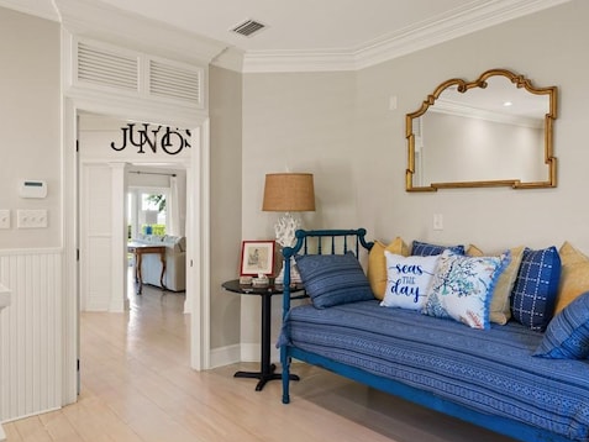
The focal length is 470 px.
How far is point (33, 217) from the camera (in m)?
2.849
